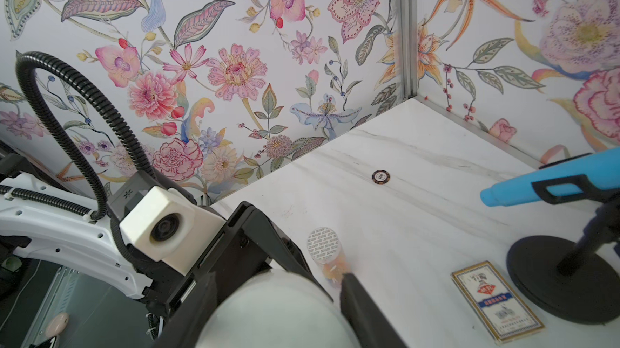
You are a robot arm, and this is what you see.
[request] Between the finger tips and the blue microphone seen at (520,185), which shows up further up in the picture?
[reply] The blue microphone seen at (520,185)
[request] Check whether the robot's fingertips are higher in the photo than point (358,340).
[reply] Yes
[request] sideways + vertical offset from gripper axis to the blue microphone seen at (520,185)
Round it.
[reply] 30 centimeters right / 7 centimeters down
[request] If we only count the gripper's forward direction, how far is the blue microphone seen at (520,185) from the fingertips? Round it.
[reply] Around 19 centimeters
